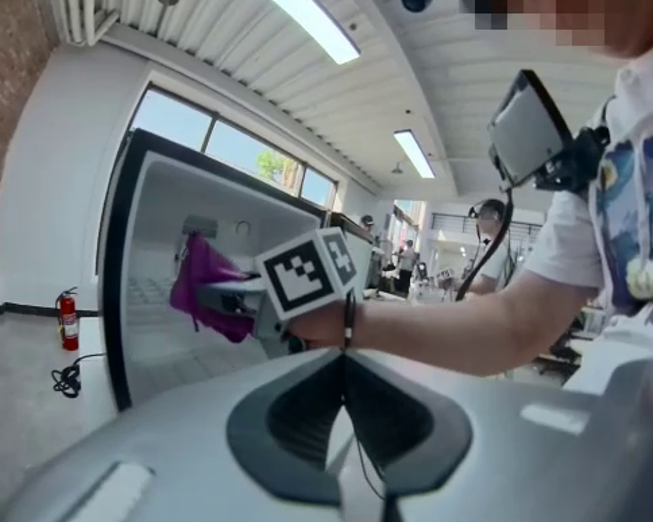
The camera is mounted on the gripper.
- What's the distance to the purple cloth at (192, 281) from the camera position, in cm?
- About 23.8 cm.
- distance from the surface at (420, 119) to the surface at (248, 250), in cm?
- About 241.7 cm.
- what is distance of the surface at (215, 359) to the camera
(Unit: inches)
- About 17.7 in.
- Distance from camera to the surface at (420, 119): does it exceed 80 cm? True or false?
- True.
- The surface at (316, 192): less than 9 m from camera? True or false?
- True.
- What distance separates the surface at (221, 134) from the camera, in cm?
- About 219.5 cm.
